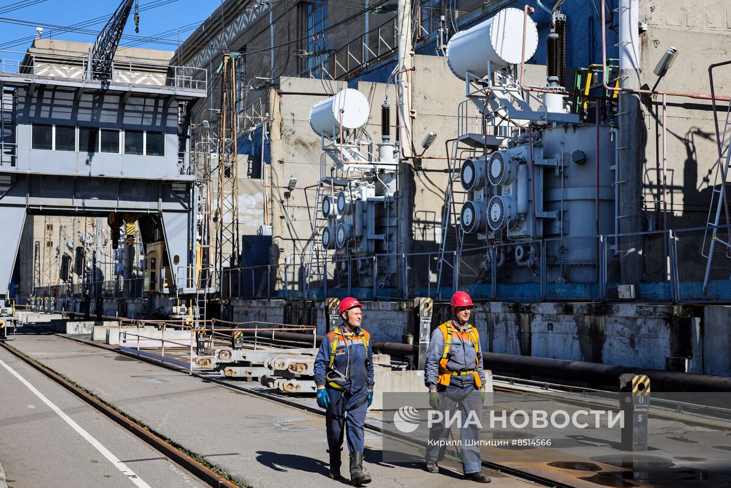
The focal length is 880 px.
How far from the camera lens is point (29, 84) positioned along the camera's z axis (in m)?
37.7

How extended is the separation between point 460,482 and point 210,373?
13.6 metres

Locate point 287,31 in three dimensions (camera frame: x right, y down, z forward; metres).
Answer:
(-5.61, -15.20, 62.87)

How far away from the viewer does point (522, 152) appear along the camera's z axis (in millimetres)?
25856

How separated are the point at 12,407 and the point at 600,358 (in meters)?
12.0

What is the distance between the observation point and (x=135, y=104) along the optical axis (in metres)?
40.6

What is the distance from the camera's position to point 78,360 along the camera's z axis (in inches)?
1033

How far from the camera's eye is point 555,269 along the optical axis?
24742 mm

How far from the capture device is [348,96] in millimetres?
35937

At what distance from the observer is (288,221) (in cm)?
4712

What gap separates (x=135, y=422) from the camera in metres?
13.3

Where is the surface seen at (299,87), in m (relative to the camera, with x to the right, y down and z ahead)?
(-3.58, -8.47, 47.69)

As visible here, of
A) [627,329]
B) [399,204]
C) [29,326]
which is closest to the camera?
[627,329]

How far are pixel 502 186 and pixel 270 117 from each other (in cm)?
2282

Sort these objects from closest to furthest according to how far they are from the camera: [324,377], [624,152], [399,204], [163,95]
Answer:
[324,377] < [624,152] < [399,204] < [163,95]

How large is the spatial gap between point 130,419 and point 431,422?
5.86 m

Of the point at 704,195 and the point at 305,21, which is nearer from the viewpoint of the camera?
the point at 704,195

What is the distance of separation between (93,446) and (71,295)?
64.5 metres

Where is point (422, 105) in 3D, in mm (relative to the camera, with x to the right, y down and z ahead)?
(2366, -5677, 36002)

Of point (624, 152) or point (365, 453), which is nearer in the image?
point (365, 453)

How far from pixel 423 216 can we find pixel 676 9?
1326 centimetres

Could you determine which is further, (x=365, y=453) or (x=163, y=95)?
(x=163, y=95)

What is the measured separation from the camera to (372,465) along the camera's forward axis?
998 centimetres
